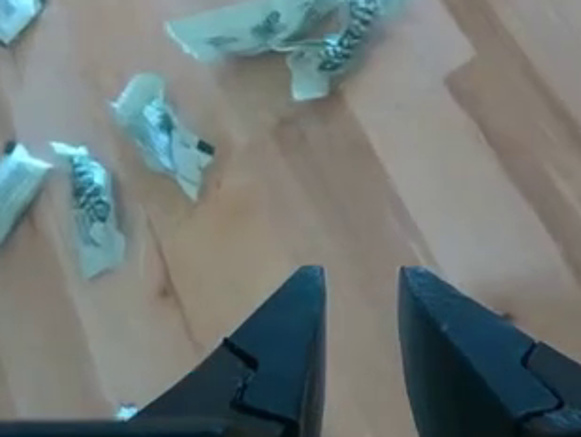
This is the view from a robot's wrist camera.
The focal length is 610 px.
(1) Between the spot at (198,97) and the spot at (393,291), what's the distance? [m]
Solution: ~0.104m
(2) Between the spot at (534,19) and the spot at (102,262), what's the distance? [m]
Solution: ~0.175m
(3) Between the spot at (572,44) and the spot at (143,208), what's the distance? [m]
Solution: ~0.159m
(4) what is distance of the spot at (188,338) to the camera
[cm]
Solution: ~21.9cm
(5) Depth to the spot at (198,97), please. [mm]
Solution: ~231mm
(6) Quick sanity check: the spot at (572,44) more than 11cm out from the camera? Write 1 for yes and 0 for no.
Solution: 1
